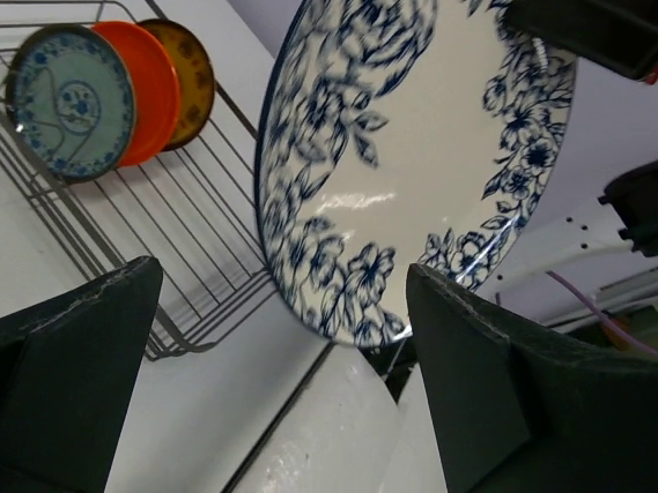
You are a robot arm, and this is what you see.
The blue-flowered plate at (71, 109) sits 15.1 inches from the gripper's fingertips.
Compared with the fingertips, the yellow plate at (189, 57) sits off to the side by 4.7 inches left.
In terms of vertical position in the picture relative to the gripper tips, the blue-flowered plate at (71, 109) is further up.
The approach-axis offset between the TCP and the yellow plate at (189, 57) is 15.0 inches.
